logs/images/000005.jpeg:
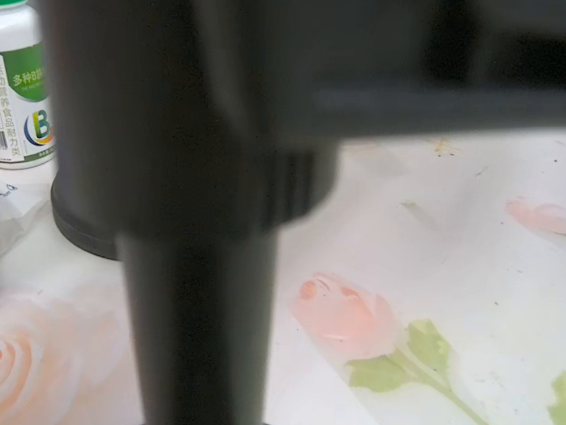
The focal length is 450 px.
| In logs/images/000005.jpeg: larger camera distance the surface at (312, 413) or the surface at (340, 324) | The surface at (340, 324). |
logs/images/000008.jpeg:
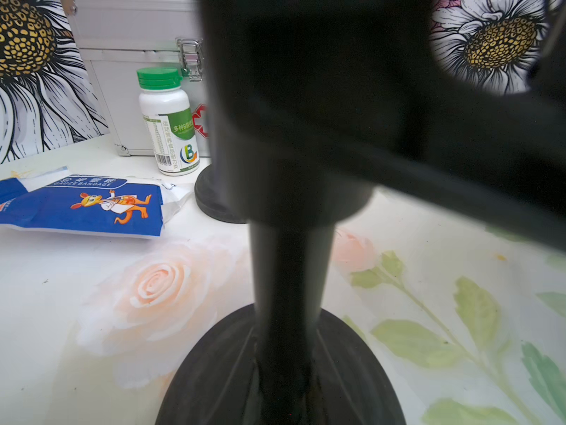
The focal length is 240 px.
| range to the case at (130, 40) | 258 mm. |
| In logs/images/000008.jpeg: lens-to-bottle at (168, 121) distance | 262 mm. |
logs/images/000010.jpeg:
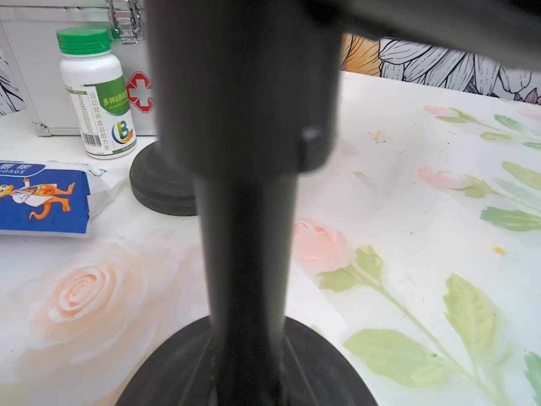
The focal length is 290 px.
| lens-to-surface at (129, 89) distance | 290 mm. |
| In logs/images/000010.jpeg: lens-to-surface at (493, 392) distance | 146 mm. |
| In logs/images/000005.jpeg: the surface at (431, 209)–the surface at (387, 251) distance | 56 mm. |
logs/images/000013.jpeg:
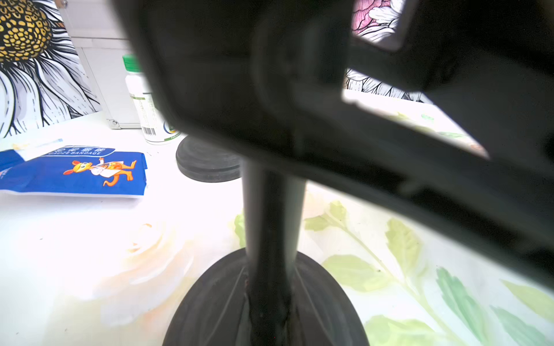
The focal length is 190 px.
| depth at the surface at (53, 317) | 124 mm. |
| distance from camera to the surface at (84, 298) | 132 mm. |
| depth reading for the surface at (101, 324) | 122 mm. |
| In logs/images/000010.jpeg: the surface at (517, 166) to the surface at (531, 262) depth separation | 103 mm. |
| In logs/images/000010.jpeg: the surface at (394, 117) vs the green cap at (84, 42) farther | The surface at (394, 117). |
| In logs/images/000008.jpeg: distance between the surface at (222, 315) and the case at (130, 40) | 288 mm. |
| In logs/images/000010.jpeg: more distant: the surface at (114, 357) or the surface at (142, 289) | The surface at (142, 289). |
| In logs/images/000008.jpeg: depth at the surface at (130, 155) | 341 mm. |
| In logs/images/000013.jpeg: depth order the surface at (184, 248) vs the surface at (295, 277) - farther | The surface at (184, 248). |
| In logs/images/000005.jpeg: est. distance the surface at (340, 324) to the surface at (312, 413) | 46 mm. |
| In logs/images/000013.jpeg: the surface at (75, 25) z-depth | 245 mm. |
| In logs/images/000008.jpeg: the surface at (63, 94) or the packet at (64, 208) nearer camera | The packet at (64, 208). |
